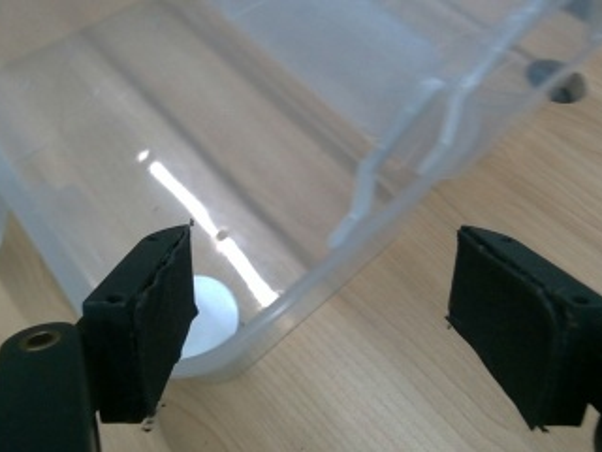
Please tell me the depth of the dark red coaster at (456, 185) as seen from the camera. I can't find the dark red coaster in this picture.
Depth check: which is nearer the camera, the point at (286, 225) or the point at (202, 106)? The closer one is the point at (286, 225).
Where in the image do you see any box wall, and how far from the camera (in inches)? (313, 113), 12 inches
